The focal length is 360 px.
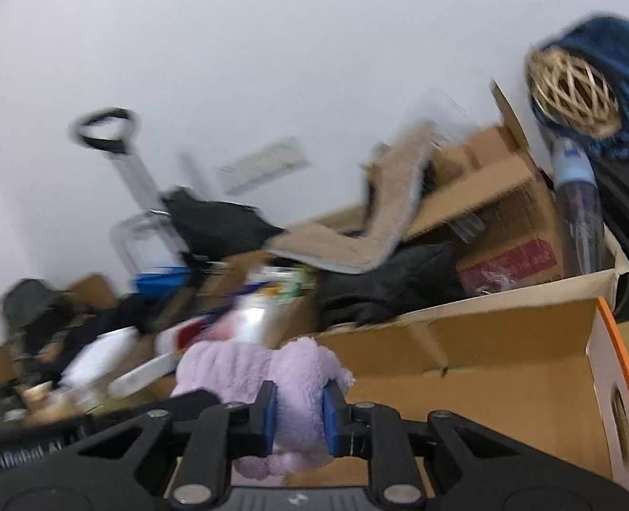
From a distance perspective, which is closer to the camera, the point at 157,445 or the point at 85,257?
the point at 157,445

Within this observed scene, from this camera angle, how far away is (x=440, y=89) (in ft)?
2.293

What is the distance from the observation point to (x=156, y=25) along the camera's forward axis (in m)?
0.751

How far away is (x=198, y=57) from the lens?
78.7 centimetres

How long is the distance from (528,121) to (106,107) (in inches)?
44.93

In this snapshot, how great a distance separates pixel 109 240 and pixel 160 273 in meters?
0.298

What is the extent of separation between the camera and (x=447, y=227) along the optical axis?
476 mm

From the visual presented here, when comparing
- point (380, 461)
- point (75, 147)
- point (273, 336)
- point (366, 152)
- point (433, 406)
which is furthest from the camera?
point (75, 147)

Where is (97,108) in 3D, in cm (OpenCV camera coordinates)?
(-66.1, -48.8, 90.4)

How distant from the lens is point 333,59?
730 millimetres

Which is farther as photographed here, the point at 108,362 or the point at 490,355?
the point at 108,362

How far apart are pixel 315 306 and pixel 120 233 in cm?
93.6

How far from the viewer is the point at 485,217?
1.493 ft

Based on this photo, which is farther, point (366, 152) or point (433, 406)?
point (366, 152)

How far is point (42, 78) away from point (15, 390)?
4.068 ft

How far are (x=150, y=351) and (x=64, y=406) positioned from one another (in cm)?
18.0

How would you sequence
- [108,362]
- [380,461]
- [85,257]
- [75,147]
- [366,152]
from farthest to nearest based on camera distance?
1. [85,257]
2. [75,147]
3. [366,152]
4. [108,362]
5. [380,461]

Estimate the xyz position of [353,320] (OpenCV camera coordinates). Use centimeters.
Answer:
(4.6, 7.6, 41.7)

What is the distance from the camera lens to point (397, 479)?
2.23 inches

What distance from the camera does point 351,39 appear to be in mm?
696

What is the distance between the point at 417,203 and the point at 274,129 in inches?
19.80

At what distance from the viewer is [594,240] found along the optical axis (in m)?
0.352

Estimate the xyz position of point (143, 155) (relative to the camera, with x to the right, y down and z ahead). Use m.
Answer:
(-0.504, -0.315, 0.964)
